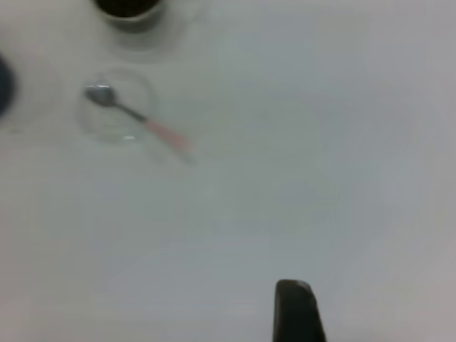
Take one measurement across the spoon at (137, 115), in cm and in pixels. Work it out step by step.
True span ≈ 13.1 cm
Endpoints: (87, 86), (189, 145)
Span in pixels = √((189 − 87)² + (145 − 86)²) = 118 px
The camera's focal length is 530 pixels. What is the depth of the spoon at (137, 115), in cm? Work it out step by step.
Distance = focal length × true span / span in pixels = 530 × 13.1 / 118 = 58.8 cm
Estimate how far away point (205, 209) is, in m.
0.531
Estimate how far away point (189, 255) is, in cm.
52.0
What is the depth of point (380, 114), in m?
0.544
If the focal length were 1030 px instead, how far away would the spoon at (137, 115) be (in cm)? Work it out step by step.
Distance = focal length × true span / span in pixels = 1030 × 13.1 / 118 = 114.3 cm
